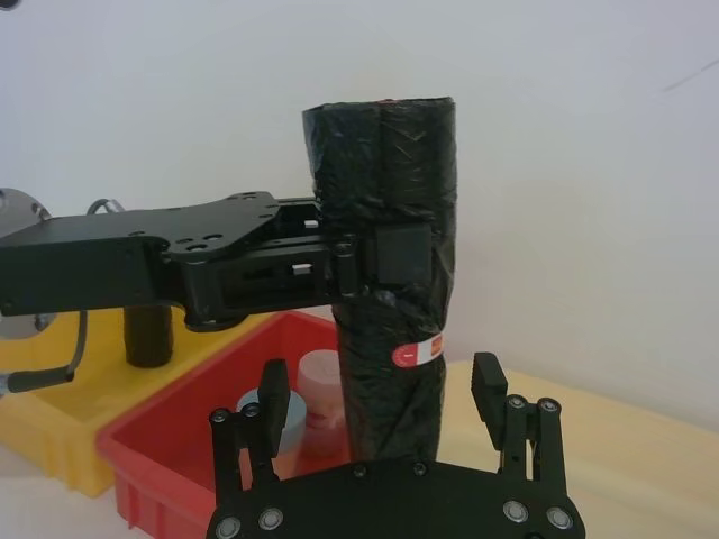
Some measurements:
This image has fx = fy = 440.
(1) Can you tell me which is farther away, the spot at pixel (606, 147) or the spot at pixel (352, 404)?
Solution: The spot at pixel (606, 147)
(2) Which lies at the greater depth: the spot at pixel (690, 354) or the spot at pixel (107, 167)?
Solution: The spot at pixel (107, 167)
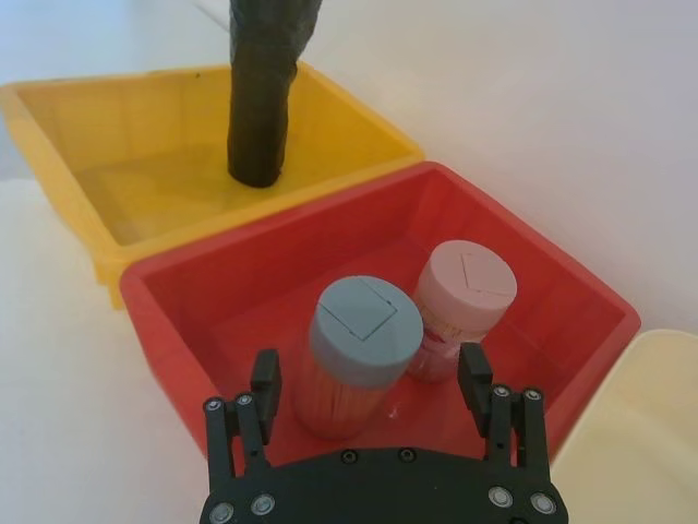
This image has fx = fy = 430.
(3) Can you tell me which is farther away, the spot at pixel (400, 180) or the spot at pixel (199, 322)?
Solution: The spot at pixel (400, 180)
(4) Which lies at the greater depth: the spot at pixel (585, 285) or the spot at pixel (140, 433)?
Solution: The spot at pixel (585, 285)
